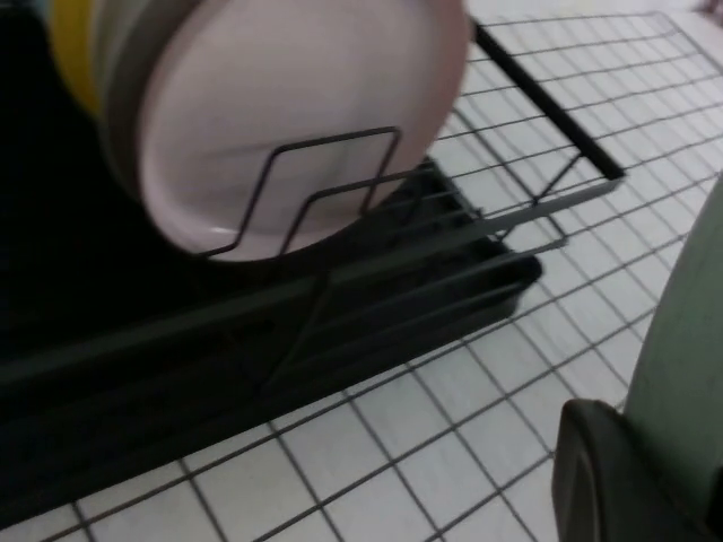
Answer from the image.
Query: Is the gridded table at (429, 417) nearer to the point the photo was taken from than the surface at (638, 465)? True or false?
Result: false
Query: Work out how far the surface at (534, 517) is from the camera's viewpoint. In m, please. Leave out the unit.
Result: 0.411
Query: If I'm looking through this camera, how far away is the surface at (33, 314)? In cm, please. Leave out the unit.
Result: 36.0
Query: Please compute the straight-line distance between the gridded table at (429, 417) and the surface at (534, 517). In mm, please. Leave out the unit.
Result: 84
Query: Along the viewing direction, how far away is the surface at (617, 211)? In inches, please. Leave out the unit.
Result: 25.2
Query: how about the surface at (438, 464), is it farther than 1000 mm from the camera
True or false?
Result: false
